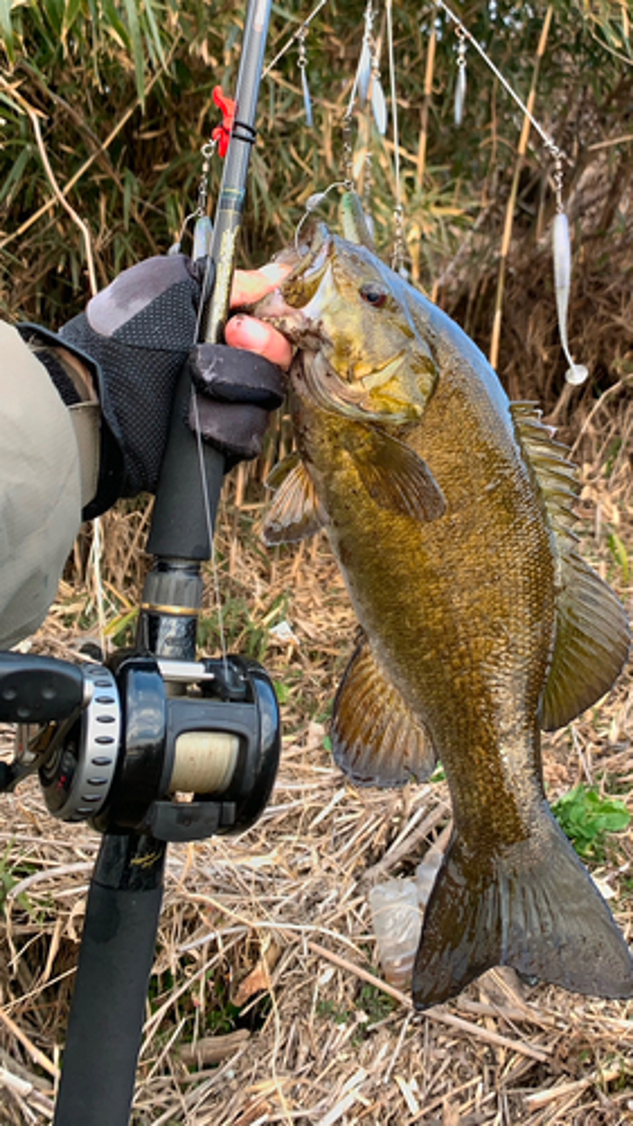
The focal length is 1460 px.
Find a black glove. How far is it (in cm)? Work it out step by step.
Pixel: (152, 368)
Edges: (125, 271), (233, 462)
Apparent size = √((233 − 125)² + (462 − 271)²) = 219 px
Actual size ≈ 10.6 cm
Distance from the camera = focal length × actual size / apparent size = 1460 × 10.6 / 219 = 70.7 cm
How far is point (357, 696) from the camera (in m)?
0.73
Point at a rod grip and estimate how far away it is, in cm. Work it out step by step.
Pixel: (185, 487)
Edges: (181, 557), (185, 365)
Apparent size = √((185 − 181)² + (557 − 365)²) = 192 px
Actual size ≈ 8.6 cm
Distance from the camera = focal length × actual size / apparent size = 1460 × 8.6 / 192 = 65.4 cm
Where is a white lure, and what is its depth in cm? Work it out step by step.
Pixel: (564, 291)
Edges: (559, 212), (575, 383)
Apparent size = √((575 − 559)² + (383 − 212)²) = 172 px
Actual size ≈ 8.8 cm
Distance from the camera = focal length × actual size / apparent size = 1460 × 8.8 / 172 = 74.7 cm
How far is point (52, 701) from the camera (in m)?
0.55
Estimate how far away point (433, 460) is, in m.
0.69
